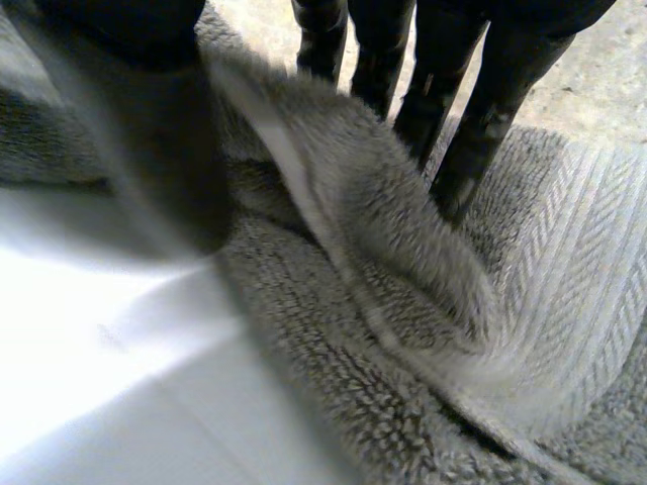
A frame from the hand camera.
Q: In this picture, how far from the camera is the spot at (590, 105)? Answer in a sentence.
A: From where the picture was taken, the spot at (590, 105) is about 18.8 inches away.
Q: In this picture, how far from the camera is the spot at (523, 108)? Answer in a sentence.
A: From where the picture was taken, the spot at (523, 108) is about 20.3 inches away.
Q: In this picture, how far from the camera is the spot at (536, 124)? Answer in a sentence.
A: From where the picture was taken, the spot at (536, 124) is about 20.1 inches away.
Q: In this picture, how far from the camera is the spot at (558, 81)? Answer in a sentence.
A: From where the picture was taken, the spot at (558, 81) is about 19.4 inches away.
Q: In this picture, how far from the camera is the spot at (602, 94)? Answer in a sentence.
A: From where the picture was taken, the spot at (602, 94) is about 18.6 inches away.
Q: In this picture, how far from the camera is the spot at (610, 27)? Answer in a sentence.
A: From where the picture was taken, the spot at (610, 27) is about 18.0 inches away.
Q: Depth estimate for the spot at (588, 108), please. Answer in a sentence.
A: The depth of the spot at (588, 108) is 18.9 inches.
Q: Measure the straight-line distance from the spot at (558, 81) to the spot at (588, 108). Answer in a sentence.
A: The spot at (588, 108) lies at a distance from the spot at (558, 81) of about 2.0 inches.
